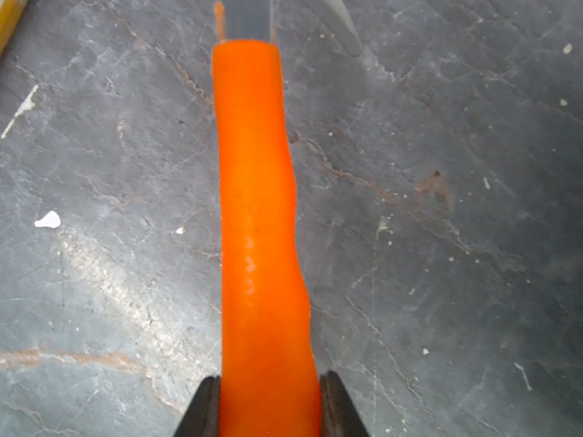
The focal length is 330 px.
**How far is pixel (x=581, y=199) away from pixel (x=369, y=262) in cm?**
I'd say 10.8 cm.

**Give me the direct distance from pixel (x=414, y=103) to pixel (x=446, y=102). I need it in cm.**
It's about 1.5 cm.

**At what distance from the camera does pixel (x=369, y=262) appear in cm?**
15.9 cm or so.

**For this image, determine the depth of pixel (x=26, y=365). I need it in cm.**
It's roughly 14.2 cm from the lens.

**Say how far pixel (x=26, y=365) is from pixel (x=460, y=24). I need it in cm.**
Just about 24.1 cm.

